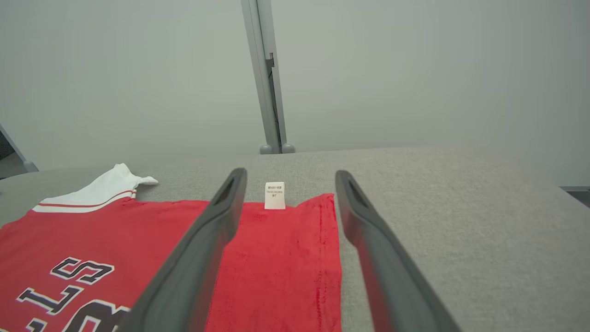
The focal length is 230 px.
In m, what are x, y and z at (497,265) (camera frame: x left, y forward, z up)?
(-0.174, 0.183, -0.087)

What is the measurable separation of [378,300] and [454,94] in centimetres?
67.6

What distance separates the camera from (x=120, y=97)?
2.146 feet

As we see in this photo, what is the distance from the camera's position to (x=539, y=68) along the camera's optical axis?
513 millimetres

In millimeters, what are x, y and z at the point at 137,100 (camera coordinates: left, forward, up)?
(460, 656, 185)

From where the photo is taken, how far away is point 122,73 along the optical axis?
2.019 feet

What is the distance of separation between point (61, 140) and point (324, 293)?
1041mm

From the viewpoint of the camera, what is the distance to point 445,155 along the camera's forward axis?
349 millimetres

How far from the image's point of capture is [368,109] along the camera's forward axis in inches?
24.11

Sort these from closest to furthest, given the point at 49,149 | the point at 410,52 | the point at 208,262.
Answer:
the point at 208,262
the point at 410,52
the point at 49,149

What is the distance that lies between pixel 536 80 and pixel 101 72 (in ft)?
3.796

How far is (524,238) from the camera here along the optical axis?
20.3 centimetres

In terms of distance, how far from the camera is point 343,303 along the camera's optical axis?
0.559 ft

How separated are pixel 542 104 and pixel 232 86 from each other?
0.826 meters

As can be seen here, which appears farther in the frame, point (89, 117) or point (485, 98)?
point (89, 117)

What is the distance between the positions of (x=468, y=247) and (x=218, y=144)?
66.1 centimetres

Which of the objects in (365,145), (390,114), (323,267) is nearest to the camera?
(323,267)

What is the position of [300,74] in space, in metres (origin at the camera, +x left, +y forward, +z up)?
(-0.019, 0.580, 0.231)

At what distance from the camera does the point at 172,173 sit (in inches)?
14.75

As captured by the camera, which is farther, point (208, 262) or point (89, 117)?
point (89, 117)

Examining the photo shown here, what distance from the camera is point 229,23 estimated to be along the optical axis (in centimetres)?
53.3

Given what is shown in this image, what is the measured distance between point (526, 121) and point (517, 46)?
0.700 ft
